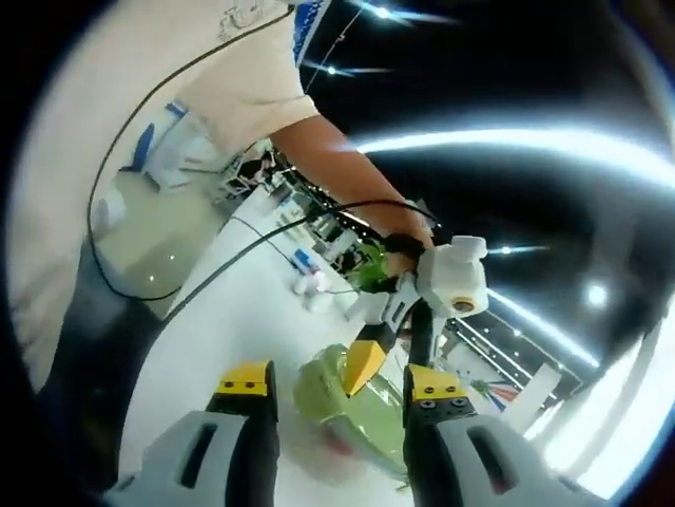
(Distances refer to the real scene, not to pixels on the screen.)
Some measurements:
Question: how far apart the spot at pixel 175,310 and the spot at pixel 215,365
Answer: 6.7 centimeters

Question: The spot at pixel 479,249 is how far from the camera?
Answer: 18.5 centimeters

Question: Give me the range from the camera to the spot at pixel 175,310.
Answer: 11.3 centimeters

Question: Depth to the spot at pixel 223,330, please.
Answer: 19.7 centimeters

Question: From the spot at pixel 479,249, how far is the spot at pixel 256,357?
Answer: 25.1 centimeters

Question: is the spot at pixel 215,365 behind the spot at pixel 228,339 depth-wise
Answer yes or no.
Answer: No

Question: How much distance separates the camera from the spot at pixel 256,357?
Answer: 21.0 centimeters

